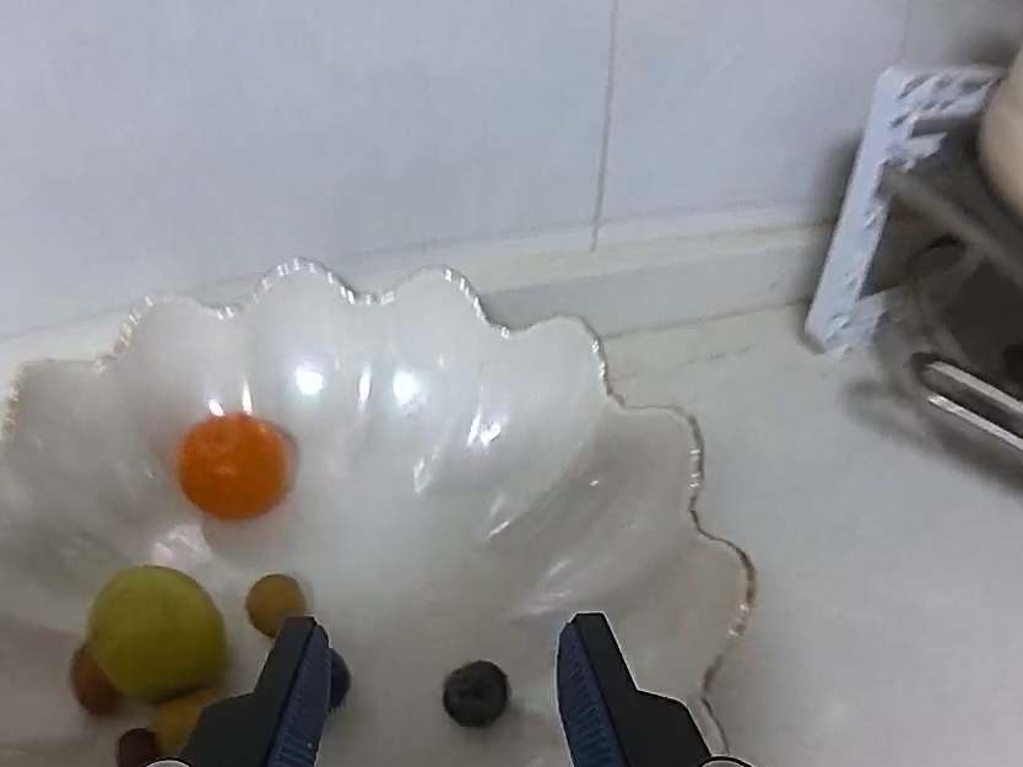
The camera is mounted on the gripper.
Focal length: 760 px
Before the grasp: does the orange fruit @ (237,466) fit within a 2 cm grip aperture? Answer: No.
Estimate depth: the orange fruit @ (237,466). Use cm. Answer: Around 29.2 cm.
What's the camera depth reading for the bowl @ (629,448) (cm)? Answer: Around 26.4 cm.
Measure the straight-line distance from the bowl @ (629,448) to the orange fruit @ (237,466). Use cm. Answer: Around 15.0 cm.
